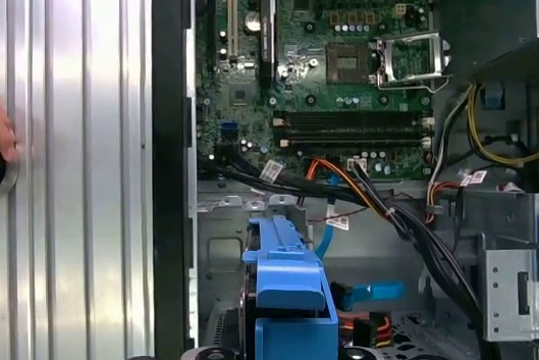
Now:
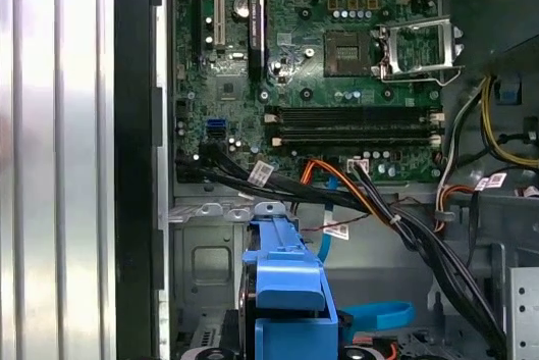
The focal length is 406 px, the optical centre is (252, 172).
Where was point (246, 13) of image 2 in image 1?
[256, 28]
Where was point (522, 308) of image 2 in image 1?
[495, 284]
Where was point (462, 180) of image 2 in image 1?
[450, 177]
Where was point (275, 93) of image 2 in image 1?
[282, 99]
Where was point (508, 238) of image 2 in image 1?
[488, 227]
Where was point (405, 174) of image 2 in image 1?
[399, 172]
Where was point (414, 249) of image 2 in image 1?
[406, 238]
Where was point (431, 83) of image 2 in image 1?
[422, 90]
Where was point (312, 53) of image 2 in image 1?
[315, 63]
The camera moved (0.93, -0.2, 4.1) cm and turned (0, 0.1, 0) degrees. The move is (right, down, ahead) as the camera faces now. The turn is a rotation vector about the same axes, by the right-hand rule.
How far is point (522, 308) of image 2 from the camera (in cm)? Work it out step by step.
In image 1: (495, 284)
Lens distortion: small
Without the rotation = (495, 284) rotated by (0, -0.1, 0) degrees = (494, 284)
Parallax in x = 494 − 522 = -28 px
Pixels from centre = 494 − 252 = 242 px
Depth = (focal length × move right − pixels from centre × move ahead) ÷ parallax = (406 × 0.93 − 242 × 4.1) ÷ (-28) = (377.58 − 992.2) ÷ (-28) = -614.62 ÷ (-28) = 22.0 cm
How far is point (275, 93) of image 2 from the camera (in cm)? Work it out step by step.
In image 1: (282, 99)
Lens distortion: small
Without the rotation = (282, 99) rotated by (0, -0.1, 0) degrees = (281, 99)
Parallax in x = 281 − 275 = 6 px, too small to triangulate
Depth by eye ≈ 37.0 cm
